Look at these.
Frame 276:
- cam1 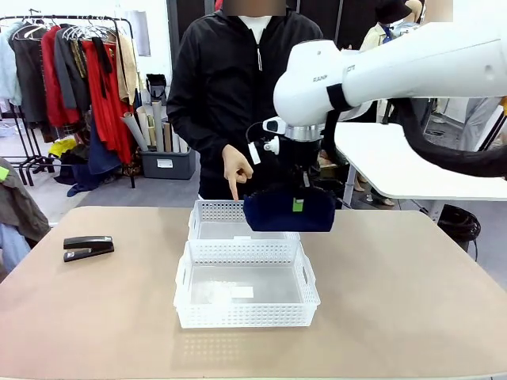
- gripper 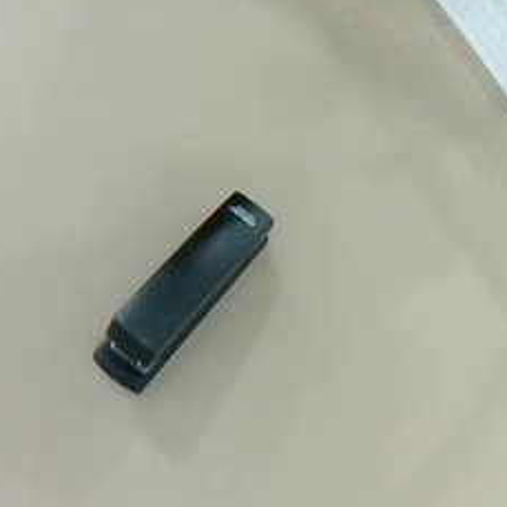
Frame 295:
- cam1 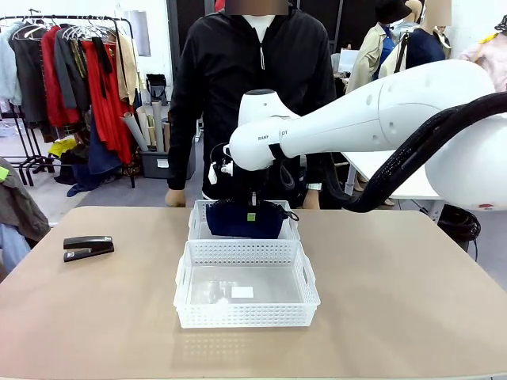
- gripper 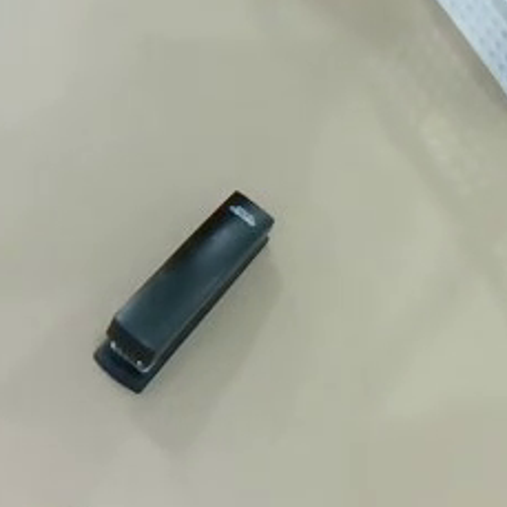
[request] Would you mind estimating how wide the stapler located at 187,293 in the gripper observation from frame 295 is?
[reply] 0.033 meters
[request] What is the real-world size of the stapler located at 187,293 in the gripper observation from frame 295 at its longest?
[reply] 0.120 meters
